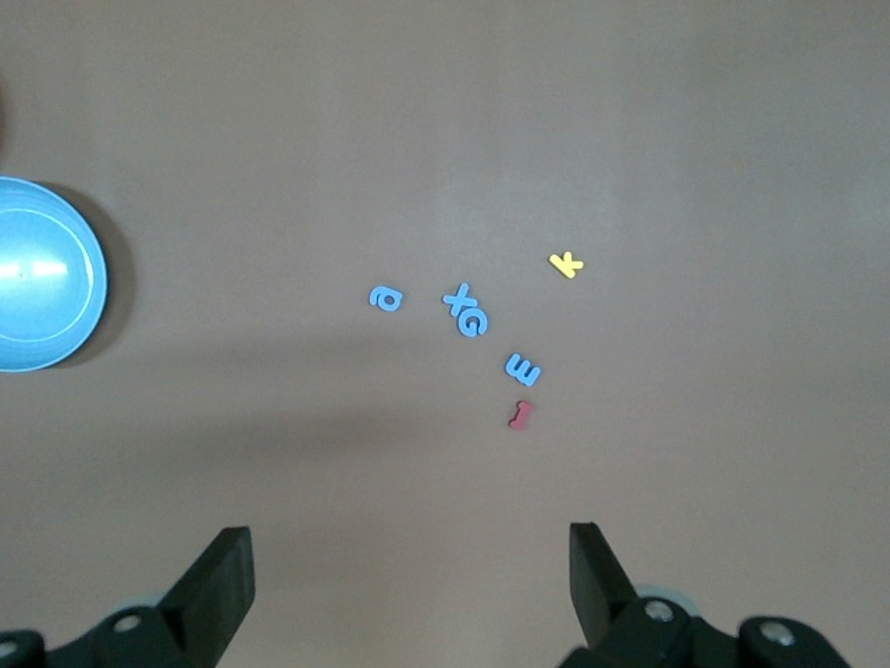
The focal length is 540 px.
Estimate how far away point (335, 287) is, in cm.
58.2
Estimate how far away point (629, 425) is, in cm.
61.4
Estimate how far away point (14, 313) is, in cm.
56.5
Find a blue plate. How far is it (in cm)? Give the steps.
Location: (53, 277)
Edge pixels: (53, 194), (53, 363)
Size in pixels = 363 - 194 = 169 px
True size: about 17.4 cm
Depth = focal length * true size / size in pixels = 540 * 17.4 / 169 = 55.6 cm
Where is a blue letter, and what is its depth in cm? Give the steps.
Location: (523, 372)
Edge pixels: (507, 360), (535, 379)
Size in pixels = sqrt((535 - 507)^2 + (379 - 360)^2) = 34 px
True size: about 3.7 cm
Depth = focal length * true size / size in pixels = 540 * 3.7 / 34 = 58.8 cm
